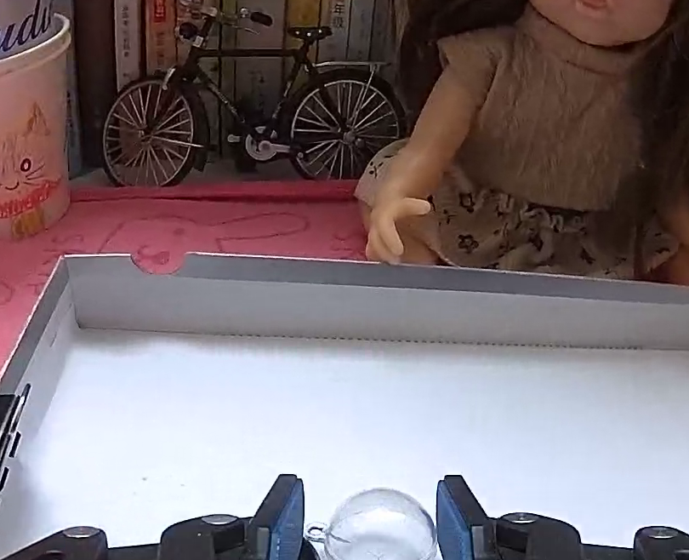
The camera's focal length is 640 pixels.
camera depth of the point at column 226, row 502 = 0.178 m
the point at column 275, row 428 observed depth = 0.203 m
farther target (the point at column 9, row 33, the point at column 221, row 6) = the point at column 221, row 6
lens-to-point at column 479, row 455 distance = 0.201 m
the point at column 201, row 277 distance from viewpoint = 0.225 m
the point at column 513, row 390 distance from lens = 0.228 m
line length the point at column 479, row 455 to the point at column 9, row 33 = 0.249 m
